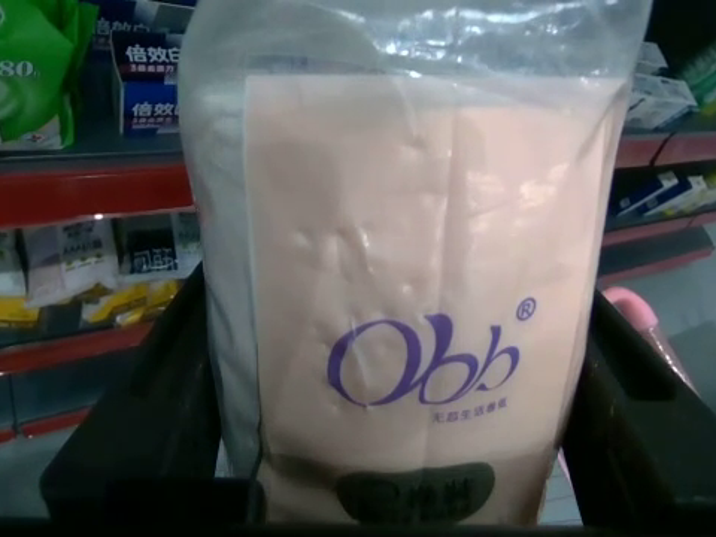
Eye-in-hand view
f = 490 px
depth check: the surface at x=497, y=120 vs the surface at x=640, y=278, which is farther surface at x=640, y=278
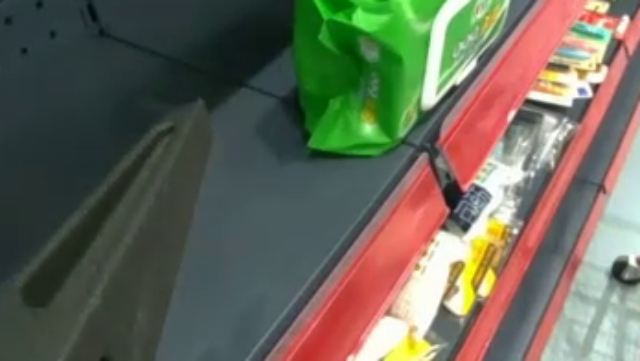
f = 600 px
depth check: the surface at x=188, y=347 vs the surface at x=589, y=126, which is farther surface at x=589, y=126
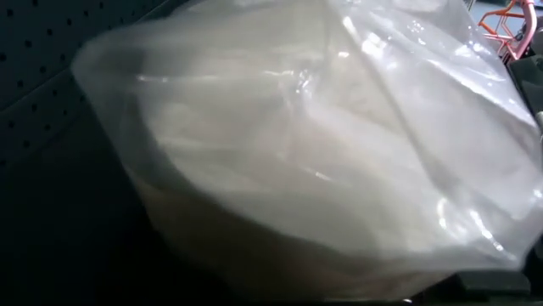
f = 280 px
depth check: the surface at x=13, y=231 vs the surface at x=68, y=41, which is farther surface at x=68, y=41
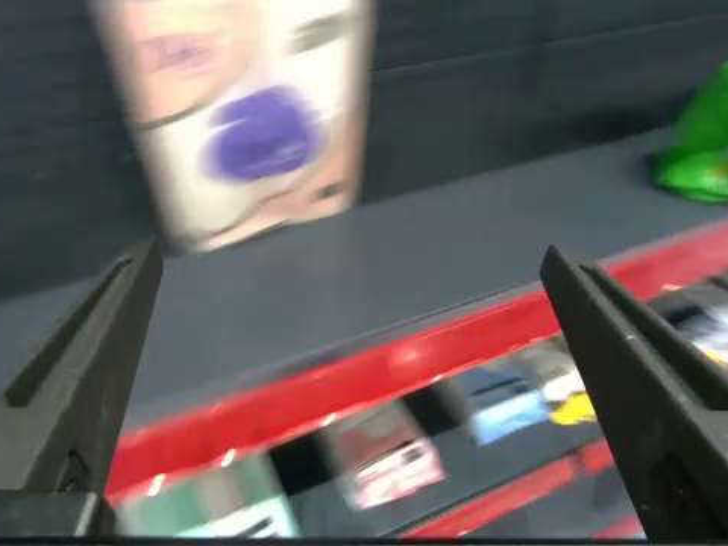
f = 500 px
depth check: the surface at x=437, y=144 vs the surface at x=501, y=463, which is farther surface at x=501, y=463
